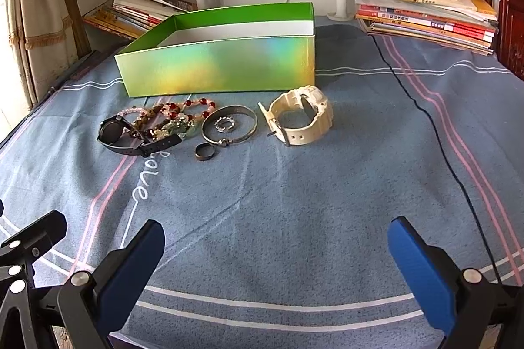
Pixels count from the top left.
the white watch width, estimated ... 62 millimeters.
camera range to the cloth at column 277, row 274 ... 160 millimeters.
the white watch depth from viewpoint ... 281 millimeters.
